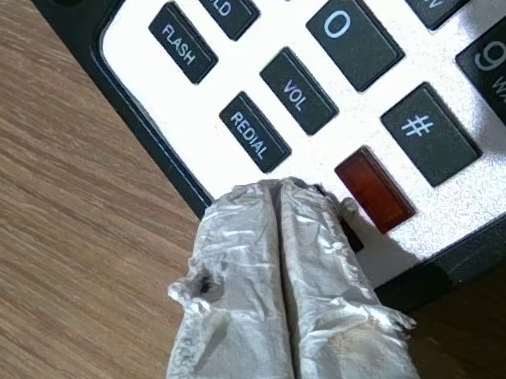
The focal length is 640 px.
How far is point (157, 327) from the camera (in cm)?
19.3
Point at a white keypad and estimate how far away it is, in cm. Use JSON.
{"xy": [424, 51], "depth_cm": 9.9}
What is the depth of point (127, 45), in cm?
12.7
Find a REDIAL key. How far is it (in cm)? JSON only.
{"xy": [254, 134], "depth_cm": 12.1}
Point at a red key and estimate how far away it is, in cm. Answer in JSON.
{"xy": [373, 188], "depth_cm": 11.4}
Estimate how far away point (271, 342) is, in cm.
9.2
